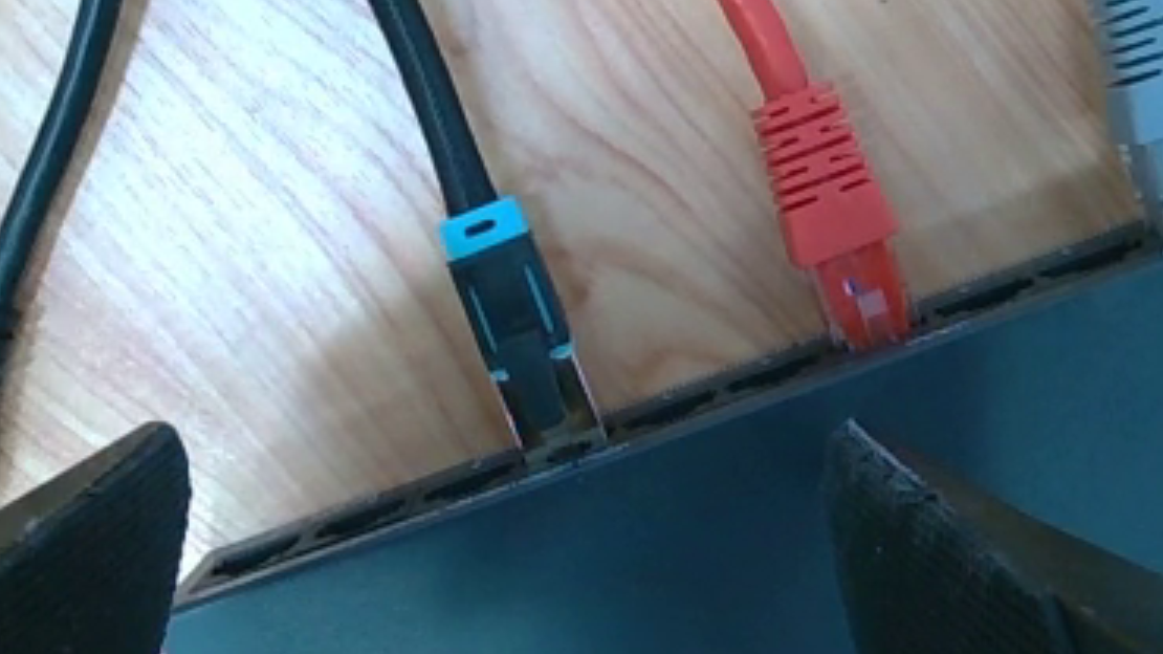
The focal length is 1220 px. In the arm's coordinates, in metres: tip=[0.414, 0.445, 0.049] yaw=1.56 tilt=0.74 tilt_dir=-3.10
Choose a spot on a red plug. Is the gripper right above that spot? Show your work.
Red plug: pixel (837, 218)
Spot straight below the gripper: (509, 435)
Error right in the image ≈ 0.042 m
Error up in the image ≈ 0.028 m
Image right, in the arm's axes = (cos(yaw), sin(yaw)) = (cos(1.56), sin(1.56)) = (0.011, 1.000)
Image up, in the arm's axes = (-sin(yaw), cos(yaw)) = (-1.000, 0.011)
Move = error right * image right + error up * image up = 0.042 * (0.011, 1.000) + 0.028 * (-1.000, 0.011) = (-0.028, 0.042) m
Target = tip + move = (0.414, 0.445) + (-0.028, 0.042) = (0.386, 0.487) m
Length of the move = sqrt((-0.028)^2 + 0.042^2) = 0.050 m
Lined up (within 0.02 m)? 0.050 >= 0.02, so no
